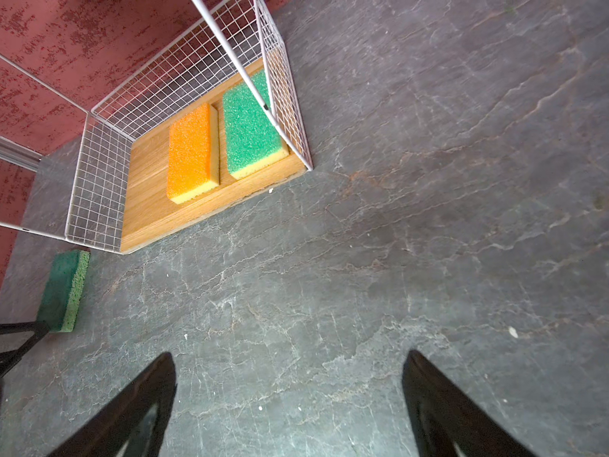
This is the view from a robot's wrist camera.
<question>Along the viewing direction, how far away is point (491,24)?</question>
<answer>9.6 in.</answer>
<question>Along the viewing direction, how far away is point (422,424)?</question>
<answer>3.4 in.</answer>
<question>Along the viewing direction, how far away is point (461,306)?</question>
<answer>7.8 in.</answer>
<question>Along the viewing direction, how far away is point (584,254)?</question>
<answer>7.1 in.</answer>
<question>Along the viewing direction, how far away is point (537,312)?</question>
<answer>7.1 in.</answer>
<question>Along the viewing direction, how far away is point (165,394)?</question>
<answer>3.4 in.</answer>
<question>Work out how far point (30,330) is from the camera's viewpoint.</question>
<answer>11.7 in.</answer>
